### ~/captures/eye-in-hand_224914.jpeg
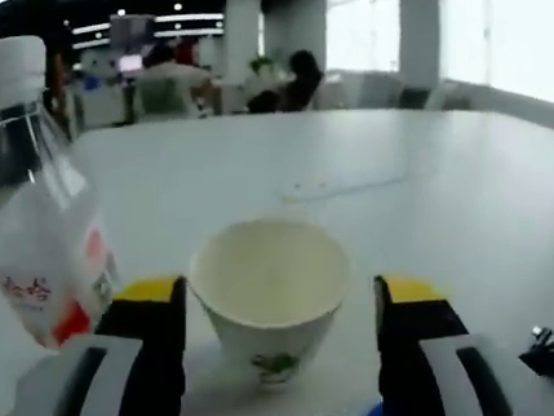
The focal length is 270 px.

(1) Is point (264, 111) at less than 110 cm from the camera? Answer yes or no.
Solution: No
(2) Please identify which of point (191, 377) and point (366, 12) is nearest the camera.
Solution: Point (191, 377)
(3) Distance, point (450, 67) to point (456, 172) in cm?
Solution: About 254 cm
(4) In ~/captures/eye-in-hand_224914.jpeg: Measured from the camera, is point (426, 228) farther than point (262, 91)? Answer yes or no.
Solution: No
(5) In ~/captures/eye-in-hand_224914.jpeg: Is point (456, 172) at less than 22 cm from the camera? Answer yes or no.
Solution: No
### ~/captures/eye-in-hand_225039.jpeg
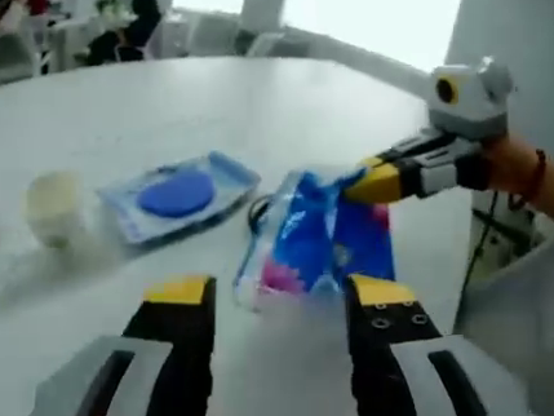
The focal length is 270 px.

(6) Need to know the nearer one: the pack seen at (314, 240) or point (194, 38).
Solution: The pack seen at (314, 240)
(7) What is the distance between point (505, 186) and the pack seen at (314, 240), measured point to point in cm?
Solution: About 21 cm
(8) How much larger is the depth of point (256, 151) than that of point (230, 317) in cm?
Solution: About 25 cm
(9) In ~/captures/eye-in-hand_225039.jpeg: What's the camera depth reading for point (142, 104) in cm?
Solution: About 56 cm
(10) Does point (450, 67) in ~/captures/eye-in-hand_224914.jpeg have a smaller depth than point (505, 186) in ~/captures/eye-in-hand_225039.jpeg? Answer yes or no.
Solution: No
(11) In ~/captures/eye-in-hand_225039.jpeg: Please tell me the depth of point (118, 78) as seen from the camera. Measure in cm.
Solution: About 67 cm
